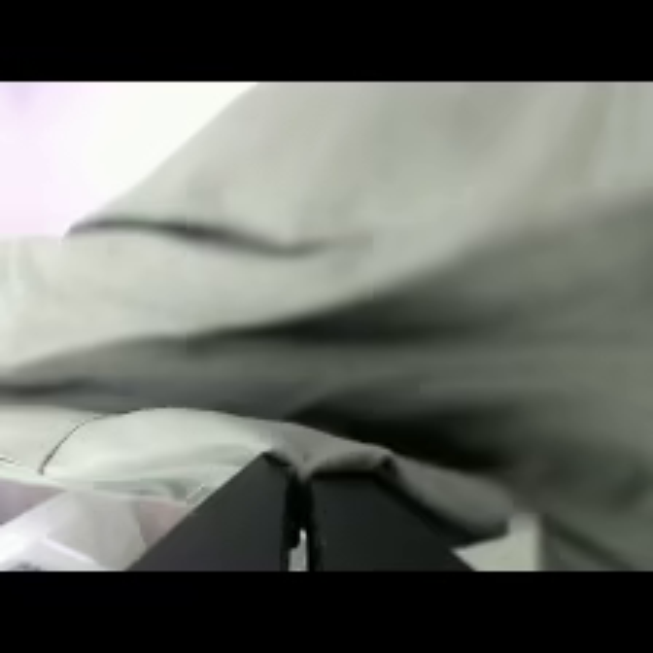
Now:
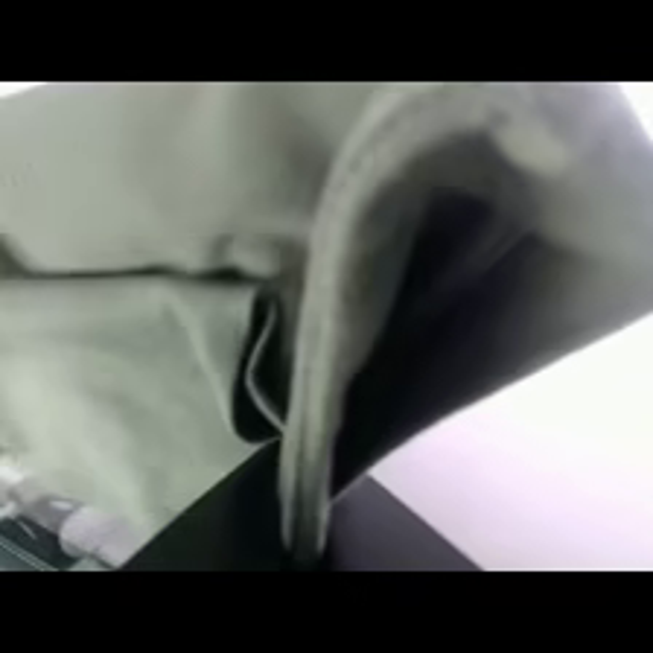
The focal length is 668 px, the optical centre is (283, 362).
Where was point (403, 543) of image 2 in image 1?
on the gripper
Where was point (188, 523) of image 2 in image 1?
on the gripper
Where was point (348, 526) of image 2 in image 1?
on the gripper
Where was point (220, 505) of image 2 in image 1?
on the gripper
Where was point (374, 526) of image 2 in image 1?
on the gripper
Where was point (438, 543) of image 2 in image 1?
on the gripper
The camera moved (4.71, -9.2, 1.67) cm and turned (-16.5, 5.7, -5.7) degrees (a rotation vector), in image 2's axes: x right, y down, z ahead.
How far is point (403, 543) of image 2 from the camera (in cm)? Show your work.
In image 1: it moves with the camera, so can't triangulate
Depth ≈ 10.7 cm
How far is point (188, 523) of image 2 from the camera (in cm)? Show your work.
In image 1: it moves with the camera, so can't triangulate
Depth ≈ 11.4 cm
